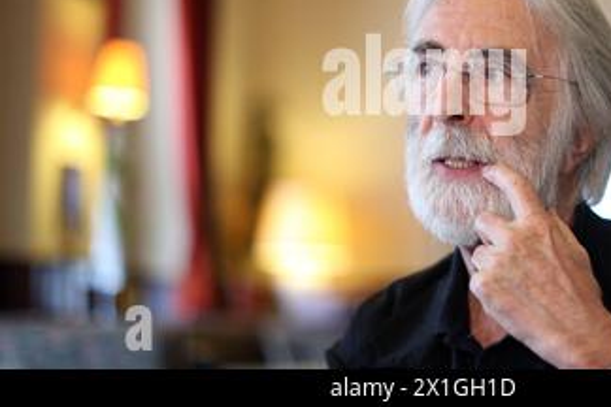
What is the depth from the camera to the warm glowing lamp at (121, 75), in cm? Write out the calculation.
Edge pixels: (117, 37), (117, 122)
Physical size parallel to the image plane ~ 32.8 cm
Size in pixels = 122 - 37 = 85 px
Focal length ~ 1170 px
Depth = focal length * physical size / size in pixels = 1170 * 32.8 / 85 = 451.5 cm
